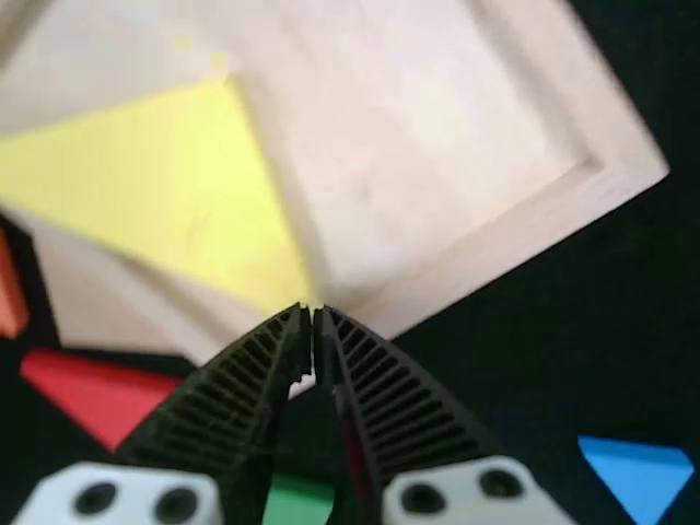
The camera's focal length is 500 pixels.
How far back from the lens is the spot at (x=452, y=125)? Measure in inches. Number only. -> 4.4
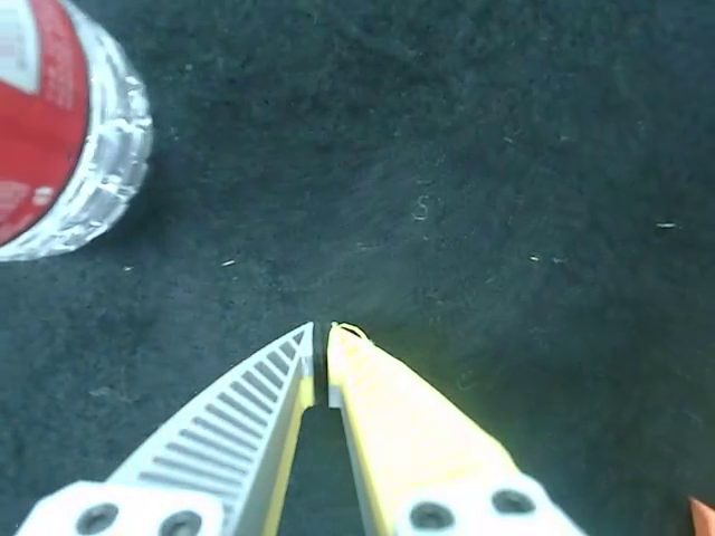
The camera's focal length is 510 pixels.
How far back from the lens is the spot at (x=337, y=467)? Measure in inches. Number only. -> 5.3
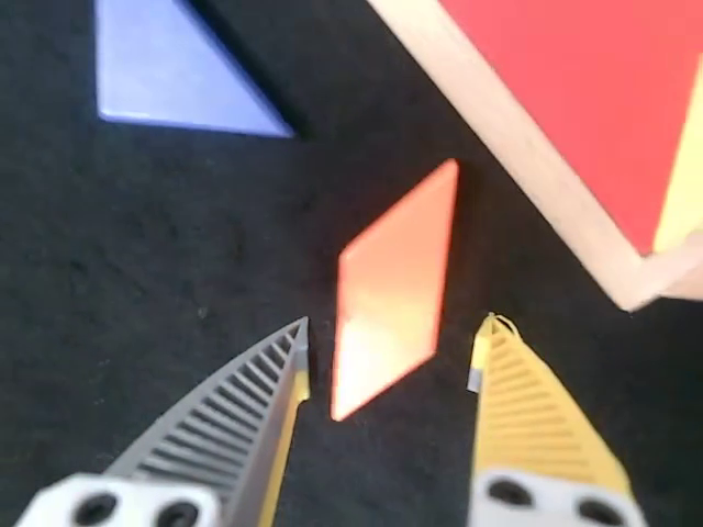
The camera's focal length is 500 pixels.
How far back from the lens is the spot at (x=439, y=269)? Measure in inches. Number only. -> 4.8
